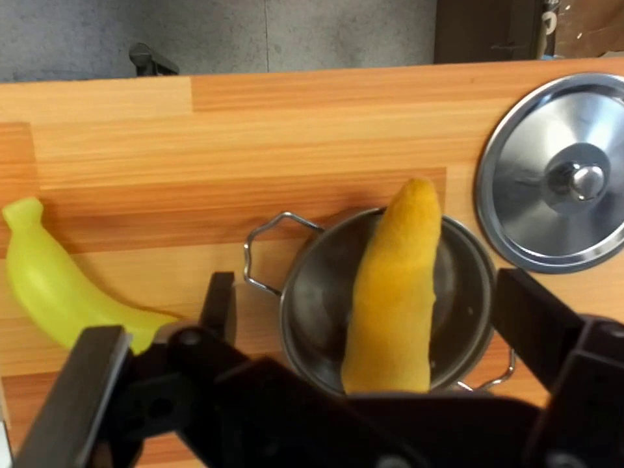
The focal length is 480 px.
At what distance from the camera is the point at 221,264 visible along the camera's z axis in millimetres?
232

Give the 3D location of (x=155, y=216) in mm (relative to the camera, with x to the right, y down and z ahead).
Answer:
(-74, -8, 220)

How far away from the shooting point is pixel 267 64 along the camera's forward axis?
80.9 centimetres

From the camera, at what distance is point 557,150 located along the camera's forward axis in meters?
0.238

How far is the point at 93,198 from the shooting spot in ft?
0.702

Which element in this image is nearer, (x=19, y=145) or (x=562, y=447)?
(x=562, y=447)

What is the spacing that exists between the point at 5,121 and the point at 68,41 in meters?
0.661

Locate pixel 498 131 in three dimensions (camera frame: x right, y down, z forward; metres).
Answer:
(0.088, -0.049, 0.233)

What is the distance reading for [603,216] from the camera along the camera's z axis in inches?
9.75

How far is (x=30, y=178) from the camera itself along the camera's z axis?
0.680 ft

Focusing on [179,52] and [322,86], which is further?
[179,52]

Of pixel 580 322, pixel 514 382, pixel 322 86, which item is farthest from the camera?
pixel 514 382

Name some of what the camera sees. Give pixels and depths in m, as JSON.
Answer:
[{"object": "steel pot", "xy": [318, 299], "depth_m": 0.234}]

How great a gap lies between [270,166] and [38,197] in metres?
0.106

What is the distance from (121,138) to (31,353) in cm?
11.7

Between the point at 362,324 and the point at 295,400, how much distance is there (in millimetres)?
124

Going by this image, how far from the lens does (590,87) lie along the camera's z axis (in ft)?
0.761

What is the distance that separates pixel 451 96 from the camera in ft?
0.752
